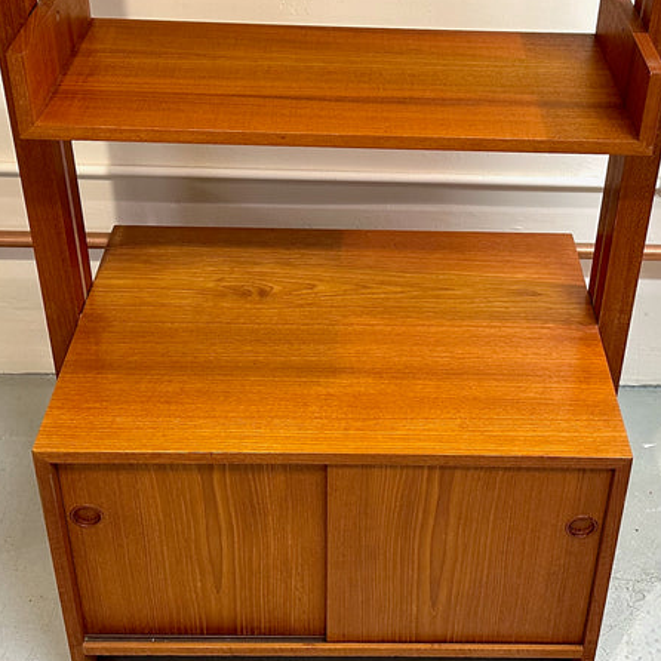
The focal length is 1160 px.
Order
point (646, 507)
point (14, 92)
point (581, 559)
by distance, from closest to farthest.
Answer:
point (14, 92), point (581, 559), point (646, 507)

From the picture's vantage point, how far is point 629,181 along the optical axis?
1.72 meters

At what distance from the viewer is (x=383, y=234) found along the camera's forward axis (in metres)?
2.13

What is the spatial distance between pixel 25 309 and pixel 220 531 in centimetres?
92

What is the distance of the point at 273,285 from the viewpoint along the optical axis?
79.1 inches

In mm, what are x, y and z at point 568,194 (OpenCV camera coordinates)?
(478, -272, 2298)

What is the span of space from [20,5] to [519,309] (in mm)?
926

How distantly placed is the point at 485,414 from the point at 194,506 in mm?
463

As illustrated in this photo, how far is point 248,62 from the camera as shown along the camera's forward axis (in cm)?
179

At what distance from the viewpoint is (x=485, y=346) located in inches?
74.2

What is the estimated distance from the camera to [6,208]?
7.84 feet

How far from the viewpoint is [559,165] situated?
7.45 feet

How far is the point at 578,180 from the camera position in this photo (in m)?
2.27

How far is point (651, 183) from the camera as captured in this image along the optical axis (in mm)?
1714

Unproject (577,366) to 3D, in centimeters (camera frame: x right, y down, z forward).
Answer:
(40, 6, 185)

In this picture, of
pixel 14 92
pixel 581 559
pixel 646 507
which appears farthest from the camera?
pixel 646 507

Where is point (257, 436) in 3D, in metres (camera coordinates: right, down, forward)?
(-0.11, 0.15, 1.73)

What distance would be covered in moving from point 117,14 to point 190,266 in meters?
0.49

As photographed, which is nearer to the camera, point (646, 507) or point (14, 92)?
point (14, 92)

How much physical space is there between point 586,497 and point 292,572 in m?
0.49

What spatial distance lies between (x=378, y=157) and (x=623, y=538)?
89cm
